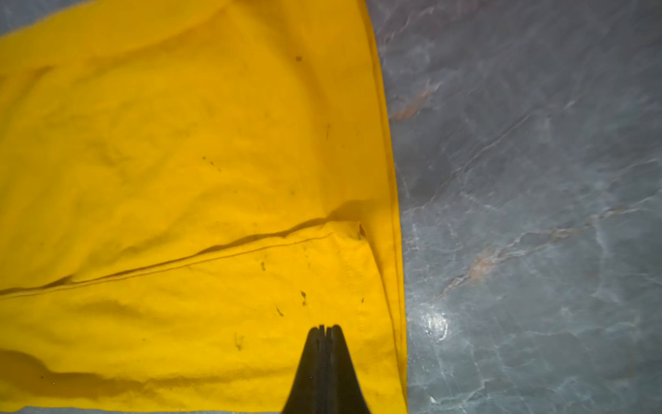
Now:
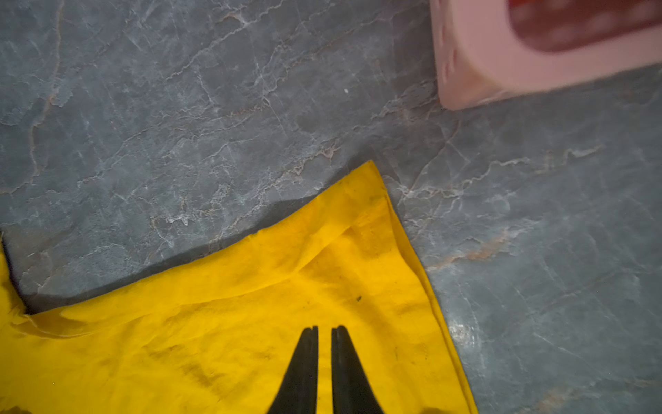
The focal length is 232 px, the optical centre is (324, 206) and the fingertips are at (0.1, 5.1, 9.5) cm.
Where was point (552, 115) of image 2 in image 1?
out of view
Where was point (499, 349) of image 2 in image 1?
[429, 215]
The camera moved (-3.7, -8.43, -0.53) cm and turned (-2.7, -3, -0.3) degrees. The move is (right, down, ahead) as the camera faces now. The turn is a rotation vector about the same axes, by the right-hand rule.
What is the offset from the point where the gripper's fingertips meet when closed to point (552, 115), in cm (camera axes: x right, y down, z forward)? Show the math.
Match in image 1: out of view, so can't triangulate
Estimated depth ≈ 11.8 cm
Right of the camera ≈ 11.6 cm
Down from the camera ≈ -4.3 cm
From the fingertips = (right, down, depth) − fingertips = (11.6, -4.3, 11.8) − (0.1, 5.1, 9.5) = (11.5, -9.4, 2.3) cm
Would closing now pinch that exact spot? no
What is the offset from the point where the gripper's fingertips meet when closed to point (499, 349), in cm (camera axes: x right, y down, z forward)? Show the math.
Match in image 1: (429, 215)
Lens distortion: small
Corrected for the turn = (429, 215) rotated by (2.7, 3, 0.3) degrees = (444, 205)
Disparity in y = 205 − 349 = -144 px
Pixels from centre = 205 − 206 = -1 px
Depth = (focal length × move down − pixels from centre × move ahead) ÷ disparity = (232 × (-8.43) − (-1) × (-0.53)) ÷ (-144) = (-1955.76 − 0.53) ÷ (-144) = -1956.29 ÷ (-144) = 13.6 cm
Right of the camera ≈ 10.3 cm
Down from the camera ≈ 7.8 cm
From the fingertips = (right, down, depth) − fingertips = (10.3, 7.8, 13.6) − (0.1, 5.1, 9.5) = (10.2, 2.7, 4.1) cm
Would closing now pinch that exact spot? no
